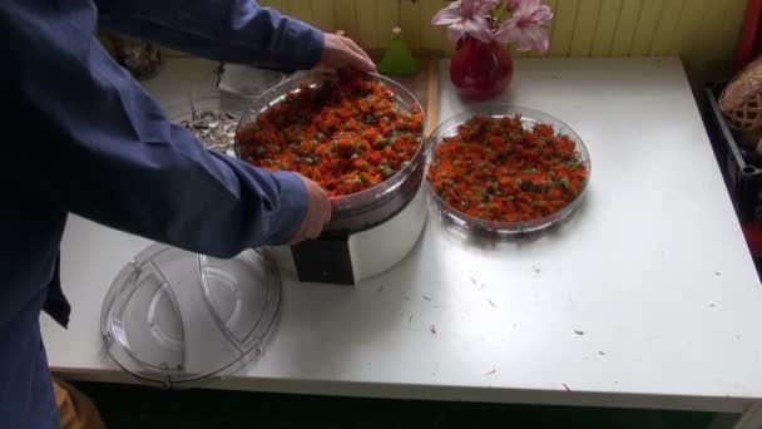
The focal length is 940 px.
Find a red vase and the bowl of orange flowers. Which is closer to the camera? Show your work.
Red vase: at (480, 69), depth ≈ 181.9 cm
Bowl of orange flowers: at (341, 142), depth ≈ 153.1 cm
Comparison: 153.1 < 181.9
Closer: bowl of orange flowers
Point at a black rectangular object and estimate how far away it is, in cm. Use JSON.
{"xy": [323, 260], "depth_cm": 154.1}
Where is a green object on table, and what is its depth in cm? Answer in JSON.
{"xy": [399, 57], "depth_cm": 190.1}
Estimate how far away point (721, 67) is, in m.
1.976
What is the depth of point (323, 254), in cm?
152.4
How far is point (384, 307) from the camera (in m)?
1.574
